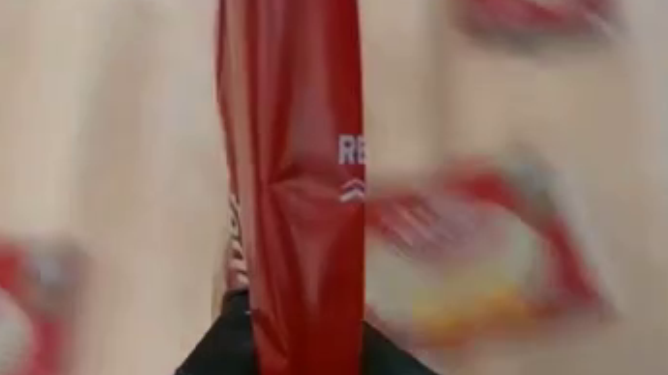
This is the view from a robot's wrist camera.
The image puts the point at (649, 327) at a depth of 40 cm.
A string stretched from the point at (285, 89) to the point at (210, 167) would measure 35 cm.
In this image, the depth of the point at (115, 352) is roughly 36 cm.
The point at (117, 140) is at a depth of 41 cm.
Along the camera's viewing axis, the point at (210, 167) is 41 cm out.
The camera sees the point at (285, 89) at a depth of 6 cm.
